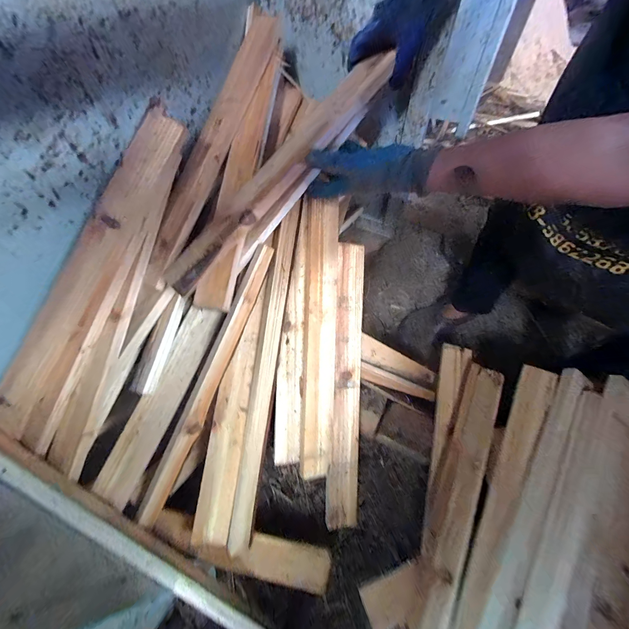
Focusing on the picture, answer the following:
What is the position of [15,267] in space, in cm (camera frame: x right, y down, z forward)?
(-38.1, -6.0, 36.4)

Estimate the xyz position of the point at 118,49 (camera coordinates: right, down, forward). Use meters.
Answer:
(-0.253, -0.342, 0.369)

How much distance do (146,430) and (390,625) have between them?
0.442 metres

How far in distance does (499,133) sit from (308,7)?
4.155 ft

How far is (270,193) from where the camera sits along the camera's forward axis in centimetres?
39.4

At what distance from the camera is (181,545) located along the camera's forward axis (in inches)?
16.82

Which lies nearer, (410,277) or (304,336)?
(304,336)

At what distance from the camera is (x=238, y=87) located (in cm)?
46.8

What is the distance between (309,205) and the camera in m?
0.482

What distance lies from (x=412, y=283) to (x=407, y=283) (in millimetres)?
12

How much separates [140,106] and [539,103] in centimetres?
187.1

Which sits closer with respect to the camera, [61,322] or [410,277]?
[61,322]

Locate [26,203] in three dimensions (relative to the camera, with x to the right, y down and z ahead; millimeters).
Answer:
(-351, -135, 347)

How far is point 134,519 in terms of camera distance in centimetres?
40.1

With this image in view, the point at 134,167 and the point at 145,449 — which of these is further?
the point at 145,449

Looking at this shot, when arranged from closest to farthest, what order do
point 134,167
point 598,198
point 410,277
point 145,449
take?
point 598,198 → point 134,167 → point 145,449 → point 410,277

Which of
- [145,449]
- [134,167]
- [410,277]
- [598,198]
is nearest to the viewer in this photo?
[598,198]

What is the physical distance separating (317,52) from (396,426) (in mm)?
715

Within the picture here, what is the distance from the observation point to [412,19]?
0.367 meters

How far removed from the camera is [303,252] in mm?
486

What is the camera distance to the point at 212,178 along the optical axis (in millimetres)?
448

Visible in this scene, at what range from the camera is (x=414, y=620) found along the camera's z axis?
1.321ft

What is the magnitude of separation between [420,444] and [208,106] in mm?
714
